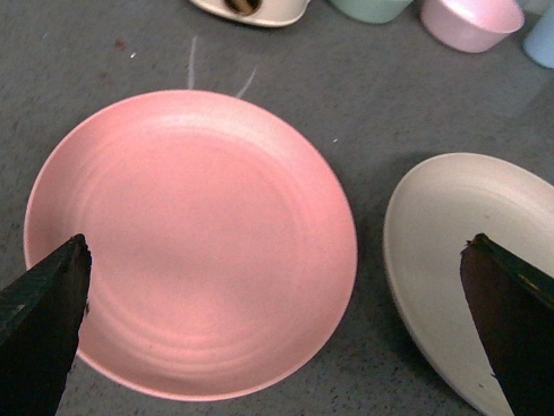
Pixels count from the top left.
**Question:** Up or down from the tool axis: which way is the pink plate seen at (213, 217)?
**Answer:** down

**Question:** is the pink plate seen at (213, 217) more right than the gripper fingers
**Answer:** no

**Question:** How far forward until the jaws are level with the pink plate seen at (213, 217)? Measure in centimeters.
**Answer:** ~19.2 centimeters

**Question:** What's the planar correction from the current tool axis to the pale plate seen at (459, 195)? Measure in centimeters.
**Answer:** right by 19.0 centimeters, down by 15.9 centimeters

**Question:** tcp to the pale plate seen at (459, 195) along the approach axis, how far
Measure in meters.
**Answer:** ~0.249 meters

